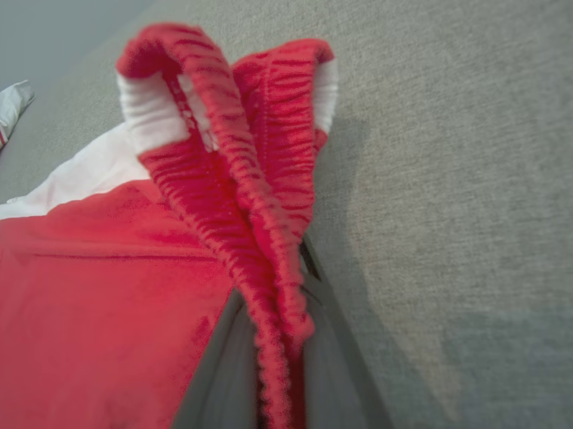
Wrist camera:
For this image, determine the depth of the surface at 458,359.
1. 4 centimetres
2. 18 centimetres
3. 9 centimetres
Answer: 3
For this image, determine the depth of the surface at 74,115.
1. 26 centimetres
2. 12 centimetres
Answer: 1
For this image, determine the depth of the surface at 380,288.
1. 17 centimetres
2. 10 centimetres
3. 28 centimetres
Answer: 2
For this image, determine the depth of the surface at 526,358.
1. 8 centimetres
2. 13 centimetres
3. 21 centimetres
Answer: 1
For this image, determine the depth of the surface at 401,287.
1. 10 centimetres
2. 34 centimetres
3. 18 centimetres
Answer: 1
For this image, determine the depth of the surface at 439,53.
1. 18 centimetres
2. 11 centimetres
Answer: 2
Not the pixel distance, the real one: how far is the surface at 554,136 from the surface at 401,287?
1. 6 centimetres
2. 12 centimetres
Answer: 1
